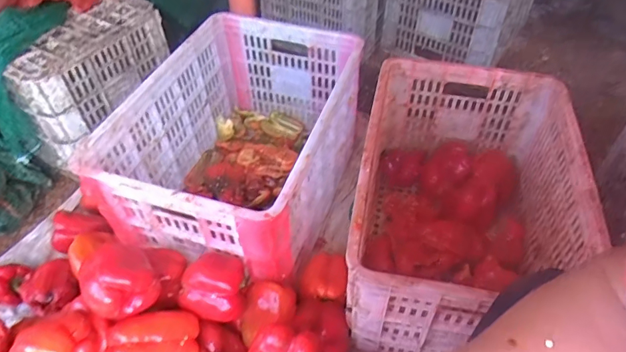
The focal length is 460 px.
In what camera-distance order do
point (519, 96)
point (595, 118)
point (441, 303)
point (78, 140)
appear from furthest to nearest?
point (595, 118) → point (78, 140) → point (519, 96) → point (441, 303)

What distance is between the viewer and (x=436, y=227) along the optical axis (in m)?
0.923

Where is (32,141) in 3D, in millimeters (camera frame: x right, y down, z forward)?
(-606, -76, 1024)

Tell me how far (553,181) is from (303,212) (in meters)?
0.467

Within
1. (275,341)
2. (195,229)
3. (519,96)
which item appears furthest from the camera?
(519,96)

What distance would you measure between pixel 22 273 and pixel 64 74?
37.9 centimetres

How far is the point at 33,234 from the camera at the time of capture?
0.982 meters

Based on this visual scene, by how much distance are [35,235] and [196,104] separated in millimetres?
423

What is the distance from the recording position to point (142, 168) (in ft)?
2.900

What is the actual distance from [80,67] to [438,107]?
74.3 centimetres

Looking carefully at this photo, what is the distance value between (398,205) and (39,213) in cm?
77.2

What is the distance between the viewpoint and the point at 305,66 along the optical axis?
3.388ft

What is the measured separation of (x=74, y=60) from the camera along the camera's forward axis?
0.925m

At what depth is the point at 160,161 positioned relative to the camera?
3.094 feet

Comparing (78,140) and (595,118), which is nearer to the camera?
(78,140)

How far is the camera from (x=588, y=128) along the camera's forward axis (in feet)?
3.942

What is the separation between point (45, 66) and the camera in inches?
35.23

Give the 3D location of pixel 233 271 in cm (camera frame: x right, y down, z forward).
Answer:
(-12.4, 14.8, 72.7)

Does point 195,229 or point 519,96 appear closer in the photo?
point 195,229

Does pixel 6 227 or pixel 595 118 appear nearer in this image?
pixel 6 227

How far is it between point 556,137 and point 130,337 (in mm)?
783

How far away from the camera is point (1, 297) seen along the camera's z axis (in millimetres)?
845

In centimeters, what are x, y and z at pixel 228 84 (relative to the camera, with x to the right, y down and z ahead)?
(-20.5, -22.3, 112.1)
